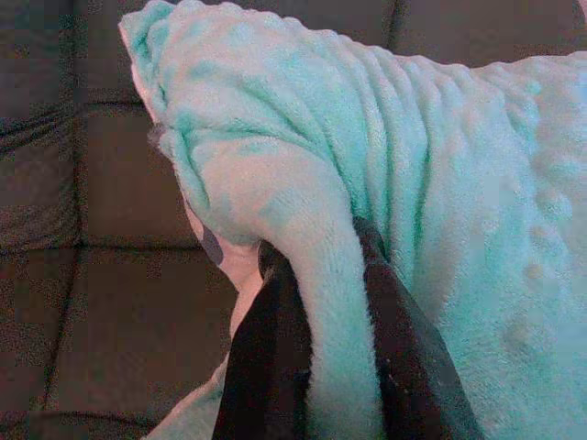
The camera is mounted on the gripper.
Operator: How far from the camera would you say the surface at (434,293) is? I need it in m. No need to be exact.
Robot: 0.09 meters
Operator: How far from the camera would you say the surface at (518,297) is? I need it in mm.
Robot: 87 millimeters
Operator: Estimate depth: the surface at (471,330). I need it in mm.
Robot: 82 millimeters
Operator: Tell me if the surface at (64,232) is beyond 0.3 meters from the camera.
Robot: Yes
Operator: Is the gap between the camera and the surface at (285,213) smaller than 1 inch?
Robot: No
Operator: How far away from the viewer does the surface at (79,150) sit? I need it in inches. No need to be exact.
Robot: 21 inches
